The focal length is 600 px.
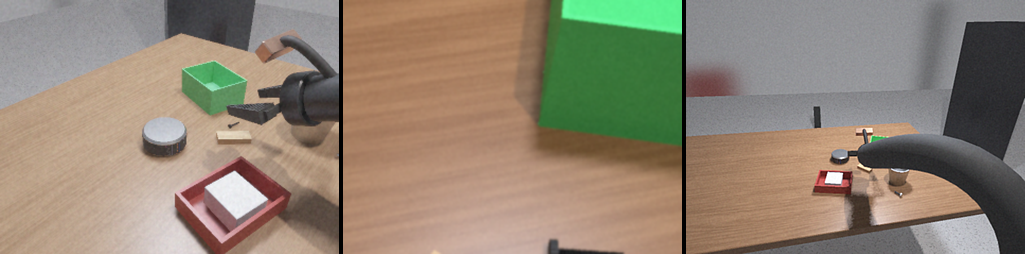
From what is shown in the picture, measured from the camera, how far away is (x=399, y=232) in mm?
217

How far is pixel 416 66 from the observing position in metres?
0.26

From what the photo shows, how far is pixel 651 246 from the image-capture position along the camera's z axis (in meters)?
0.22

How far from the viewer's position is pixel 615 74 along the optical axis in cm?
22.0

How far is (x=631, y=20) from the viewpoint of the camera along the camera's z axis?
0.29 metres

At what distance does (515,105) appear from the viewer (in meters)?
0.26
